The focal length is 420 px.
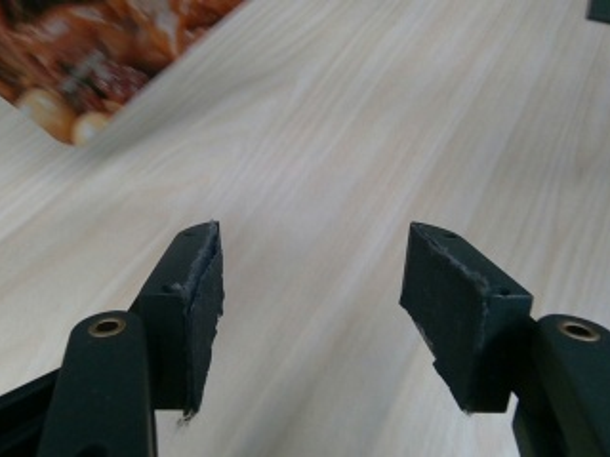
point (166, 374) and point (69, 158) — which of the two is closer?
point (166, 374)

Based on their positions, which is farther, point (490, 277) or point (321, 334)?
point (321, 334)

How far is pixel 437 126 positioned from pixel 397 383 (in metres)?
0.15

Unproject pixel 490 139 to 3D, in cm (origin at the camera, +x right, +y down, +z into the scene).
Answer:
(10.2, -4.9, 23.4)

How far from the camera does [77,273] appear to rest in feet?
0.59

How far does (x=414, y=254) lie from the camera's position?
0.342 feet

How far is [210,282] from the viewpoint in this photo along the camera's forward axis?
90mm

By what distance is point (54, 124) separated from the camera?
0.630ft

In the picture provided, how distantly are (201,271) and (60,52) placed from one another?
0.16 metres

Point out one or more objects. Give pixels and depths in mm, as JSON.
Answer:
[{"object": "pouch", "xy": [79, 58], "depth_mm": 183}]

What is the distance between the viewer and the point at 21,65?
0.17 metres

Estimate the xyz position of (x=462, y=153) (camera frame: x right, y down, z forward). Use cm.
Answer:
(8.4, -4.1, 22.8)

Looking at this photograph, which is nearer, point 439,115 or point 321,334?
point 321,334

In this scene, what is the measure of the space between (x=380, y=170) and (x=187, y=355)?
0.17 meters

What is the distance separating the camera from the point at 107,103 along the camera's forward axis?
19.8 centimetres

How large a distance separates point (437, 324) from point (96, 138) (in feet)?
0.70

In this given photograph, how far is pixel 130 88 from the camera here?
0.657 feet

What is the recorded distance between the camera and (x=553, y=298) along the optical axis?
182 millimetres
